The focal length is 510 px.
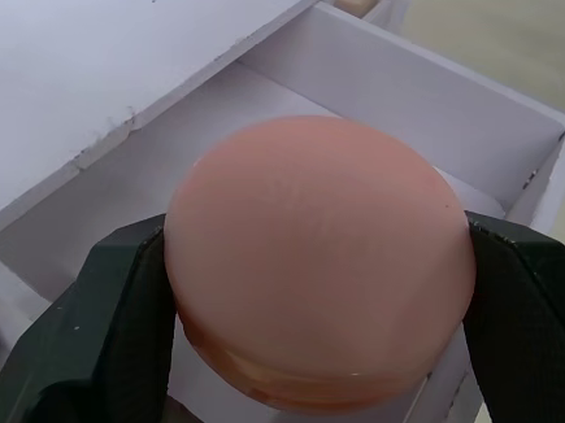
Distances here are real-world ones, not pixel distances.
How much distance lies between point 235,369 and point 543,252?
50mm

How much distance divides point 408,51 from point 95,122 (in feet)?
0.339

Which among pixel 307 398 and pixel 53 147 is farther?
pixel 53 147

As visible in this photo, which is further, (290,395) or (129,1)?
(129,1)

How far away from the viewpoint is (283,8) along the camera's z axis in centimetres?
15.9

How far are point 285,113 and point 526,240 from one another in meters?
0.121

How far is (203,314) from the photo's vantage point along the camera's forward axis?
0.079 meters

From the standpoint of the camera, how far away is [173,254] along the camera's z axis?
87 millimetres

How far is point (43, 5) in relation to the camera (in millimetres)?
147

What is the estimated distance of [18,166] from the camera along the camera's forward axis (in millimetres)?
105

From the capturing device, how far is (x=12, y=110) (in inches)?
4.58

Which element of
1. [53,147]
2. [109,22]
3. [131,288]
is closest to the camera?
[131,288]

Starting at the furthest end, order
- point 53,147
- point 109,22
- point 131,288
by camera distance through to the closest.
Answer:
point 109,22, point 53,147, point 131,288

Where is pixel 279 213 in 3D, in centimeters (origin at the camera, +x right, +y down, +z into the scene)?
(-0.1, 0.0, 8.9)

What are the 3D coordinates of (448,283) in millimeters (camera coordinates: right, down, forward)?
(27, 12, 86)

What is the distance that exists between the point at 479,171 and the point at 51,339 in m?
0.151

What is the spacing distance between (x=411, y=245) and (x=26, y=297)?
69mm

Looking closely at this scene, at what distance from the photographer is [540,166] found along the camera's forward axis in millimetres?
164

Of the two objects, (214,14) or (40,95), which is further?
(214,14)

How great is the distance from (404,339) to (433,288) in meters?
0.011

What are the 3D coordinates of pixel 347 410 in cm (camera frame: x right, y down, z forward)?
(1.0, 3.0, 8.0)

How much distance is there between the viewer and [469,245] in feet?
0.303

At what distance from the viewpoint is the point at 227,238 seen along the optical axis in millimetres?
86
